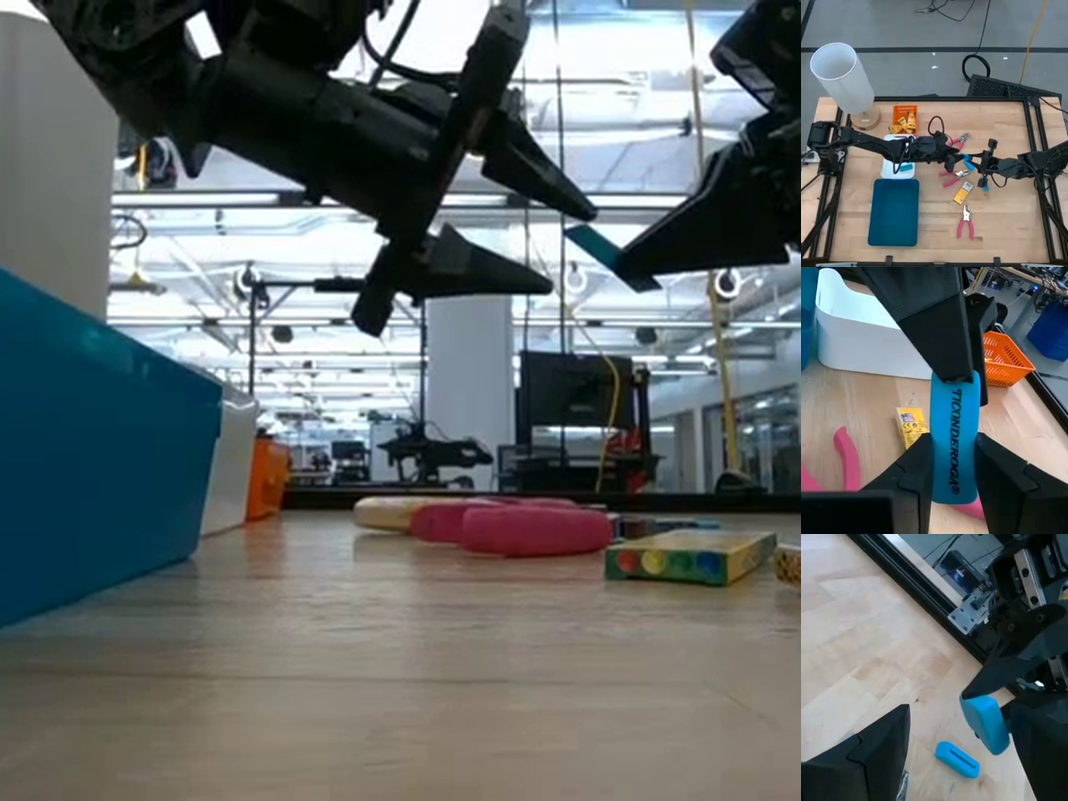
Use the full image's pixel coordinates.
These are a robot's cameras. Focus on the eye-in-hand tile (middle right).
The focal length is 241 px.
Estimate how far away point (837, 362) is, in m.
0.312
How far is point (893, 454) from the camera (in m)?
0.264
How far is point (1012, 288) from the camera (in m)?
4.195
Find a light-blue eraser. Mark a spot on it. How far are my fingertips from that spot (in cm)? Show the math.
Where the fingertips would meet: pixel (952, 442), depth ≈ 10.9 cm
Light-blue eraser: pixel (954, 427), depth ≈ 10.4 cm
Ahead = object depth − fingertip depth = 10.4 − 10.9 = -0.5 cm
Right of the fingertips ≈ 0.0 cm
Down from the fingertips ≈ -0.7 cm
Straight-line distance = √(ahead² + right² + down²) = √((-0.5)² + 0.0² + (-0.7)²) = 0.9 cm
